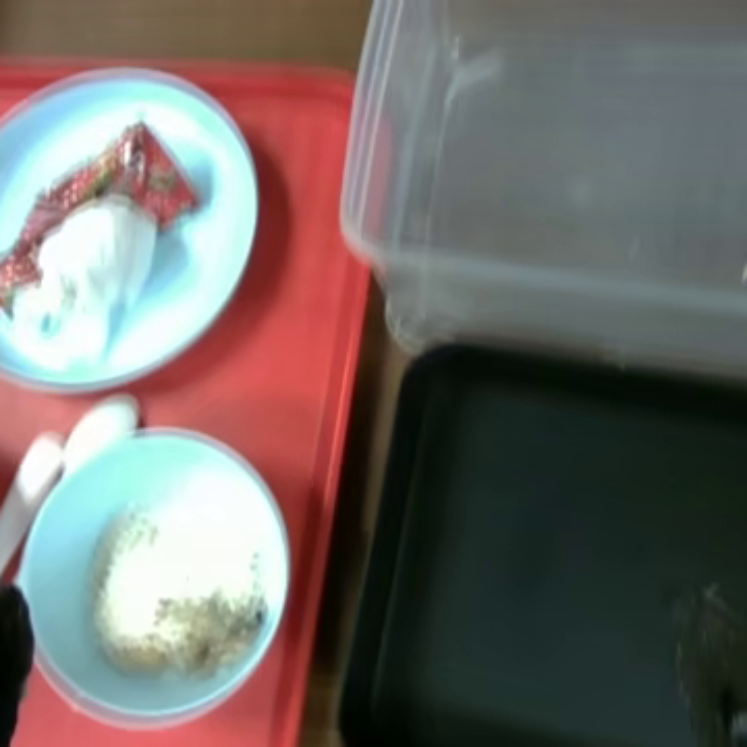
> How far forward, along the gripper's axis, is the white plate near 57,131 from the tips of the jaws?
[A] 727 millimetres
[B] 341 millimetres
B
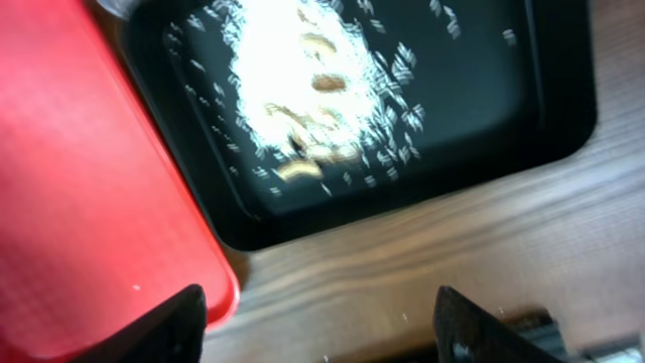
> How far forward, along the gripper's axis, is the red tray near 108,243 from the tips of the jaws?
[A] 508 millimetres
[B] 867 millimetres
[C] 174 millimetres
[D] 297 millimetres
C
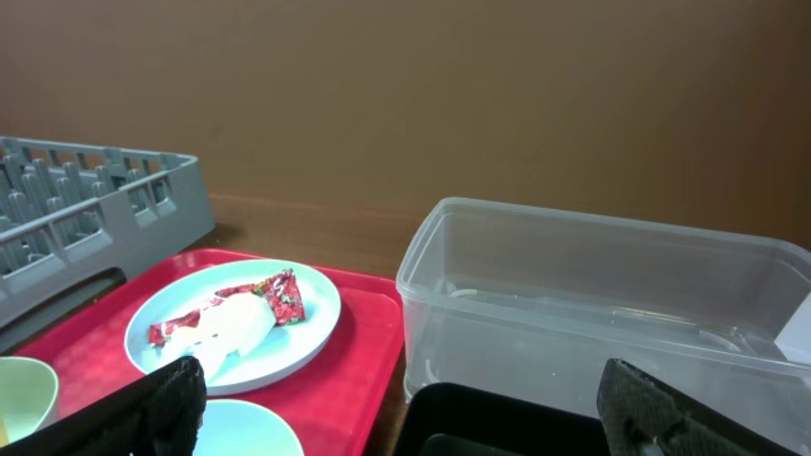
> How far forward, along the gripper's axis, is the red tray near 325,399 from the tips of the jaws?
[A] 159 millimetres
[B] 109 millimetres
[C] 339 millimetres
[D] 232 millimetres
A
